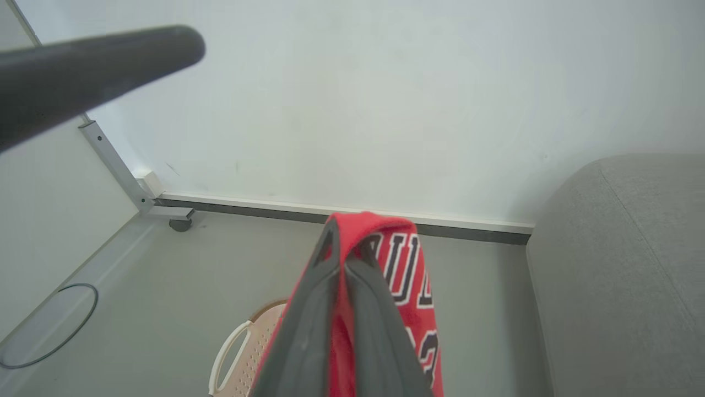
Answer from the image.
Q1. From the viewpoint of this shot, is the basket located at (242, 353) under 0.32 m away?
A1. No

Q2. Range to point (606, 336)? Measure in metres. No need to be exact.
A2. 0.27 m

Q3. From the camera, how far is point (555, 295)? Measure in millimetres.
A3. 376 mm

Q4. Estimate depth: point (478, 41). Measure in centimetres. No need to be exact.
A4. 43 cm

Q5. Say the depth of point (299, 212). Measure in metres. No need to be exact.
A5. 0.80 m

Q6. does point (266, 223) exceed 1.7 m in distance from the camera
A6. No

